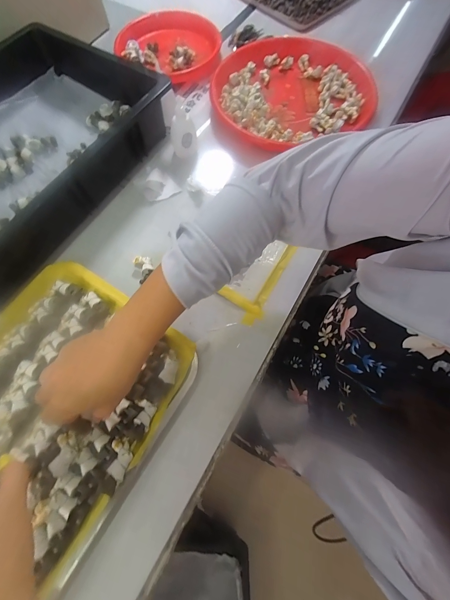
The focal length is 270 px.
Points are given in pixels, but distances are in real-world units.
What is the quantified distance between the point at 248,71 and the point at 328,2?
0.30 meters

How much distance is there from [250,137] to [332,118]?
159 mm

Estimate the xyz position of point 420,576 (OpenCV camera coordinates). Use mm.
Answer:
(103, 145, 159)

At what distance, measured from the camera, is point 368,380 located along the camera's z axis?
0.27 metres

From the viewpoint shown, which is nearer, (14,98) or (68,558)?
(68,558)

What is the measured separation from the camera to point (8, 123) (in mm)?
442

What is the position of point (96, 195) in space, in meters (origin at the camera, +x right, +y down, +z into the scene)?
(-0.221, -0.181, 0.430)

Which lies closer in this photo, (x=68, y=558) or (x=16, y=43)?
(x=68, y=558)

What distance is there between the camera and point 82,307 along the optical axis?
347 mm

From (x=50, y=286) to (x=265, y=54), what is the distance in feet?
2.01

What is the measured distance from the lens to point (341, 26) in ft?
2.23

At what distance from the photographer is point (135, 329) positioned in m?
0.24

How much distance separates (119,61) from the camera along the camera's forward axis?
1.301ft

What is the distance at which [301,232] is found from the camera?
262mm

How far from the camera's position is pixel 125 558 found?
35.5 centimetres

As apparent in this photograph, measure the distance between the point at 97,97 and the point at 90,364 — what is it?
521 millimetres

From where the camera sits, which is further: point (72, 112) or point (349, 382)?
point (72, 112)

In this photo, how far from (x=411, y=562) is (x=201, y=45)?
847 millimetres

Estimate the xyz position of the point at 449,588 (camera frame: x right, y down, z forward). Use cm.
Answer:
(11.3, 14.5, 15.4)

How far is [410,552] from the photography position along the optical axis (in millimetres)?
168

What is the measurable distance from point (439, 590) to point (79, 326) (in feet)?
1.21

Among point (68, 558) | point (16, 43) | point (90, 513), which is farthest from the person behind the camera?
point (16, 43)

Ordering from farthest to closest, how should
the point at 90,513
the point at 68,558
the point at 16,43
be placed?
the point at 16,43 → the point at 90,513 → the point at 68,558
